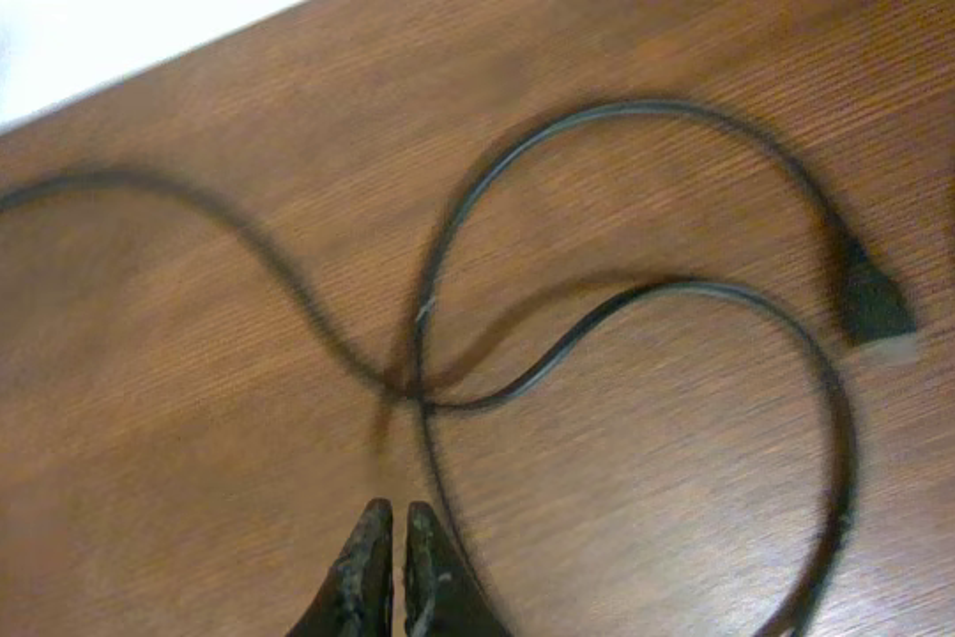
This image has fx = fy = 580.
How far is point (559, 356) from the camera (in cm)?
23.2
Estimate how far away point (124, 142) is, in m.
0.252
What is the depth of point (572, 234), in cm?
23.8
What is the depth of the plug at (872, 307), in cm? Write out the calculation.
Actual span ≈ 4.8 cm
Edge pixels: (844, 250), (899, 361)
Span in the image = √((899 - 844)² + (361 - 250)²) = 124 px
Depth = focal length × actual span / span in the image = 580 × 4.8 / 124 = 22.5 cm
